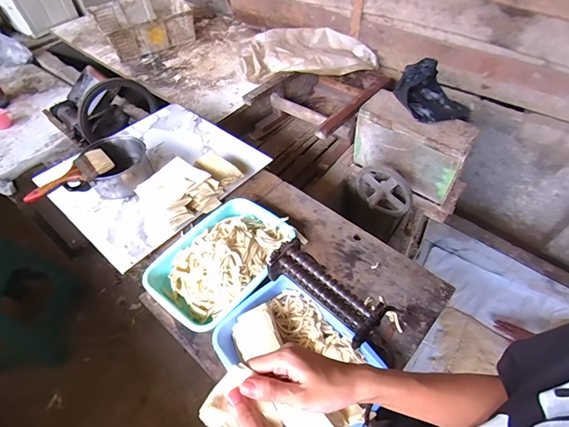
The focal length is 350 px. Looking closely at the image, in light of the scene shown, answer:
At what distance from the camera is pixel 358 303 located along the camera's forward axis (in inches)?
19.28

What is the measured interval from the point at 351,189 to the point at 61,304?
141.4 centimetres

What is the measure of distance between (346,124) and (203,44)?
1036 millimetres

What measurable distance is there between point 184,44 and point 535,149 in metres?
1.854

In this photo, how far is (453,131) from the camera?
37.79 inches

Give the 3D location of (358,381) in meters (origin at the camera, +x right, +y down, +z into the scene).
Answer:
(0.083, 0.183, 0.373)

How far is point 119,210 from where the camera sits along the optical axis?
3.261 feet

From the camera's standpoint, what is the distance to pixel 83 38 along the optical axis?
2080 millimetres

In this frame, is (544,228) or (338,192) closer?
(338,192)

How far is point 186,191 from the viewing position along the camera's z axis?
87.6cm

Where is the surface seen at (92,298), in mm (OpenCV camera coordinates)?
(-890, 397, 1715)

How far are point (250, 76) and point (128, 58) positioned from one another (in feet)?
2.222

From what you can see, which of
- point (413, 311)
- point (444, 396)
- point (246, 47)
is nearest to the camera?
point (444, 396)

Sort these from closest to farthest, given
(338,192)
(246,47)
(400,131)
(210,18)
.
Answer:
(400,131) → (338,192) → (246,47) → (210,18)

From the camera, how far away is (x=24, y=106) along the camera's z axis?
5.748ft

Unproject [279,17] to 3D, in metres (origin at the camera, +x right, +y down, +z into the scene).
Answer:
(-0.020, -1.123, 1.995)

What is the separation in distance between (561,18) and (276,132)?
1198mm

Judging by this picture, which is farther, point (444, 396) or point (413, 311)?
point (413, 311)

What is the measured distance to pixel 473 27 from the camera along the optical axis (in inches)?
52.78

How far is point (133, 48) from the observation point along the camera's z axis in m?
1.856

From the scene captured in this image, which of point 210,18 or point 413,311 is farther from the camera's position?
point 210,18

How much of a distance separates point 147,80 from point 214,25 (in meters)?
0.604

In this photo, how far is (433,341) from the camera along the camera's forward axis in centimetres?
142.7
